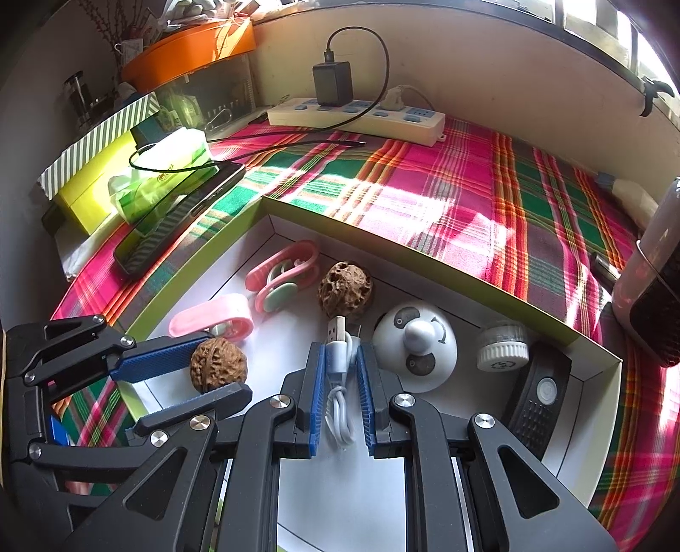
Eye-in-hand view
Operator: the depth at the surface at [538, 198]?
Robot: 19.8 centimetres.
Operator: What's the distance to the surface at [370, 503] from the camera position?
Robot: 8.6 centimetres.
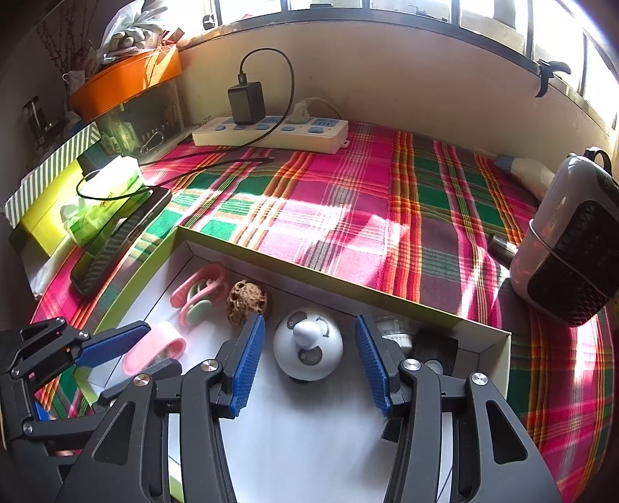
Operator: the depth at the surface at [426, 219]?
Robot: 20.2 centimetres.
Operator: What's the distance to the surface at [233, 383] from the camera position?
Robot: 7.1 centimetres.
